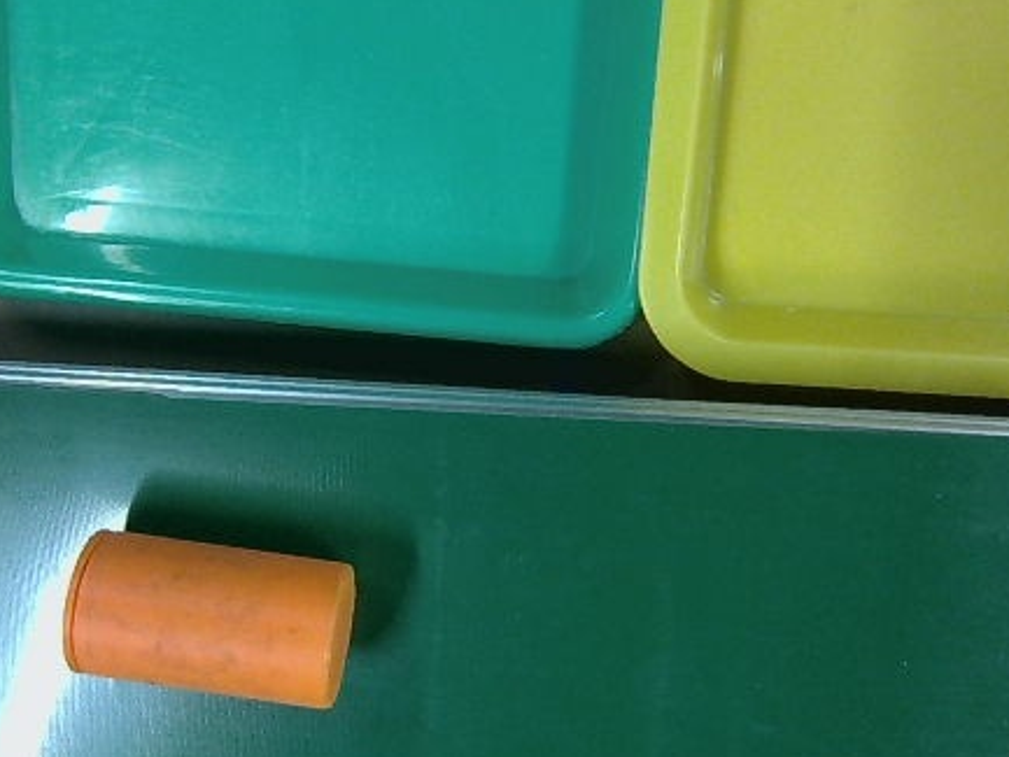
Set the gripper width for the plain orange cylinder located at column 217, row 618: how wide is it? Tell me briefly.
Something like 0.04 m.
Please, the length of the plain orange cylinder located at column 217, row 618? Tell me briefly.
Around 0.08 m long.
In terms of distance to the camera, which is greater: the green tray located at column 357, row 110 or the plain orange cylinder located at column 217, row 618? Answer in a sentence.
The green tray, it's more distant.
